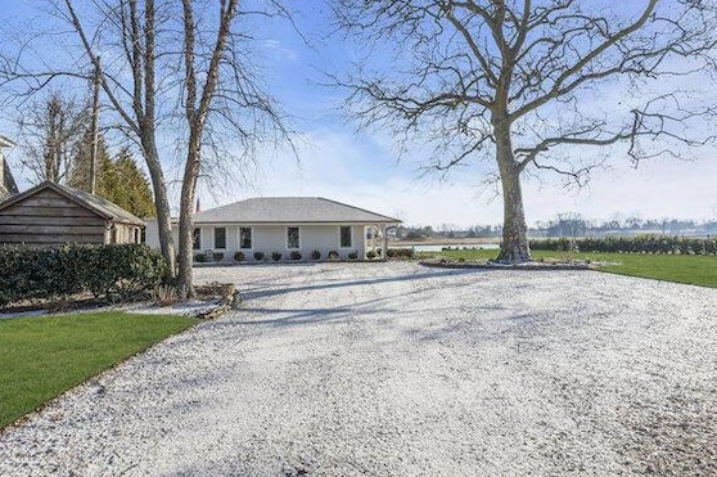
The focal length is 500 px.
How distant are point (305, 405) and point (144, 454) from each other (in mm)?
1445

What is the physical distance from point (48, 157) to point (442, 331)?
2406cm

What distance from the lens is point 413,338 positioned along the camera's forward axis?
7.34 metres

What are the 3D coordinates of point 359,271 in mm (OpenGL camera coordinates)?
(14, -1287, -19432)

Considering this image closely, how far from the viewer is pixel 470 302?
10.7 meters

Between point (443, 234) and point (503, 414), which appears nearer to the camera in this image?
point (503, 414)

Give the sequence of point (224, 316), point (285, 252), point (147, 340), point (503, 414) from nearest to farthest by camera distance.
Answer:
1. point (503, 414)
2. point (147, 340)
3. point (224, 316)
4. point (285, 252)

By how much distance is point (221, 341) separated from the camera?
23.9 ft

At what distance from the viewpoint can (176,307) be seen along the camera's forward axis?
10.4 meters

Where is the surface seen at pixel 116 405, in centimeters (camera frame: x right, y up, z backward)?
(-219, -151, -449)

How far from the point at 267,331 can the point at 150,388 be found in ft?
10.2

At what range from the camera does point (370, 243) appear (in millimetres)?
31529

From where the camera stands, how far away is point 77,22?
11.5 metres

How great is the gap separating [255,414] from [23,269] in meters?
8.13

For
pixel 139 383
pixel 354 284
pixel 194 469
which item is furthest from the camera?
pixel 354 284

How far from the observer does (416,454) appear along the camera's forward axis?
351cm

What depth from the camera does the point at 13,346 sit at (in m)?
6.56

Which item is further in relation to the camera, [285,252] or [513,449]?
[285,252]

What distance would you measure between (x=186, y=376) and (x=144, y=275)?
6.37 meters

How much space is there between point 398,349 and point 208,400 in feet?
9.23

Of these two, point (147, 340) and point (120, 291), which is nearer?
point (147, 340)

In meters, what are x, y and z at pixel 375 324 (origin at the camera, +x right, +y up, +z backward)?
(0.29, -1.45, -8.54)

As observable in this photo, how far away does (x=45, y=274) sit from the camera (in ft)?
33.0
